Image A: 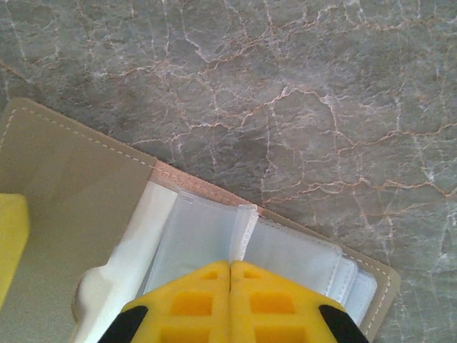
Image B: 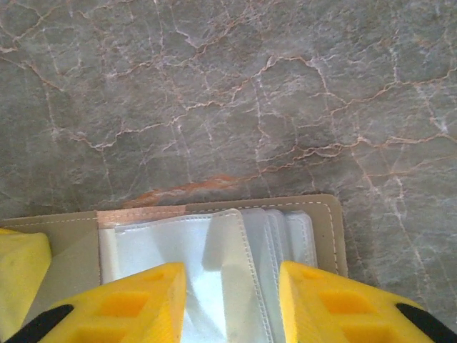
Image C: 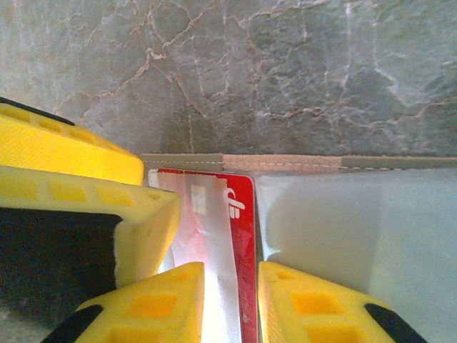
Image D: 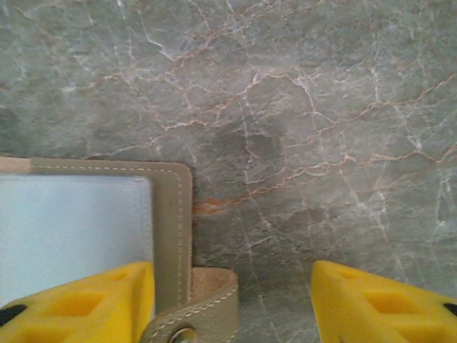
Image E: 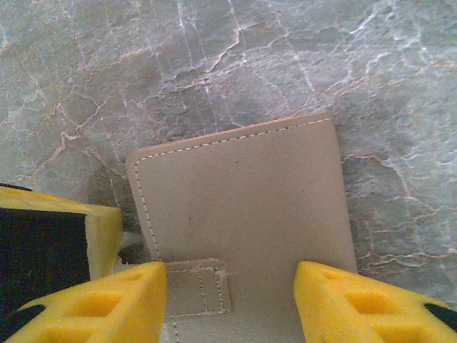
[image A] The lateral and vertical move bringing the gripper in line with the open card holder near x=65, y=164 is 6.2 cm left and 2.9 cm up.
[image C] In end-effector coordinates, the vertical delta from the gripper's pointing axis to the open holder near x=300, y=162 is 3.7 cm up.
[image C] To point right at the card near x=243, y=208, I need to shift 0.4 cm right and 1.8 cm up.
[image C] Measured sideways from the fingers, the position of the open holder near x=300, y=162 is 2.1 cm right.
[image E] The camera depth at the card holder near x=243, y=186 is 9.2 cm.
